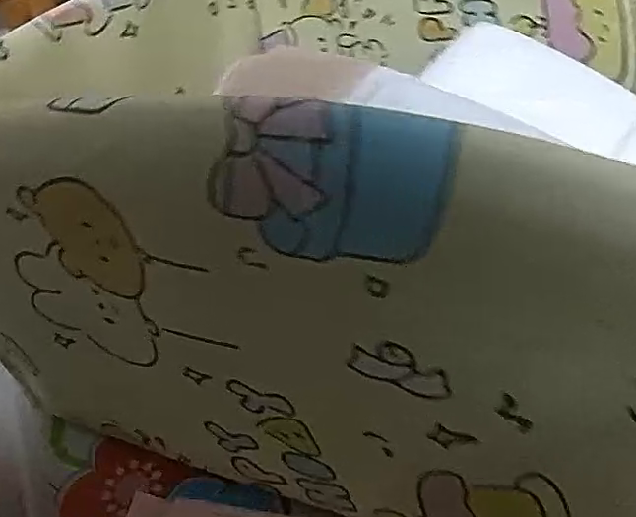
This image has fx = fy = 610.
The spot at pixel (487, 100) lies at roughly 13.3 centimeters from the camera.
Taking depth into account, the spot at pixel (359, 159) and the spot at pixel (528, 42) are 10.9 centimeters apart.
Straight-line distance, the spot at pixel (161, 385) to the spot at pixel (487, 100): 9.4 centimeters.
Of the two, the spot at pixel (123, 361) and the spot at pixel (528, 42), the farther is the spot at pixel (528, 42).
distance from the spot at pixel (123, 361) to the spot at pixel (550, 68) is roughly 12.1 centimeters
The spot at pixel (244, 235) is at a depth of 7.7 centimeters.
